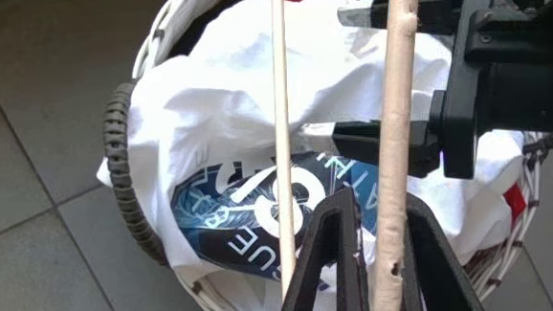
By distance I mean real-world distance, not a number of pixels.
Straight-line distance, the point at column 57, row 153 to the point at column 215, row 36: forty centimetres.
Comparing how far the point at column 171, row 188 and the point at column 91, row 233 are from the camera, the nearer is the point at column 171, row 188.
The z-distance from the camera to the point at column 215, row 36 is forty-one centimetres.
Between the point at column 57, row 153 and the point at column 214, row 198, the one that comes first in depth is the point at column 214, row 198.
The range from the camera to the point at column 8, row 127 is seventy-two centimetres.
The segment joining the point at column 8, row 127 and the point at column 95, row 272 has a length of nineteen centimetres.
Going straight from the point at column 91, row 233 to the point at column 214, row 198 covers thirty-six centimetres.
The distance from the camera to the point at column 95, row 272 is seventy-two centimetres.
